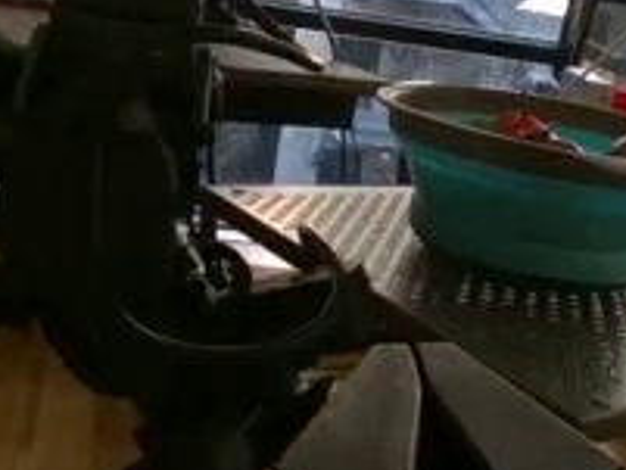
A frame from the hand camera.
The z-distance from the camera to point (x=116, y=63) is 40.9 centimeters.
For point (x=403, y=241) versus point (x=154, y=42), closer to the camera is point (x=154, y=42).
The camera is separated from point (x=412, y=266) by 53.1 centimeters.
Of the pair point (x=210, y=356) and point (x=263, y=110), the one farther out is point (x=263, y=110).
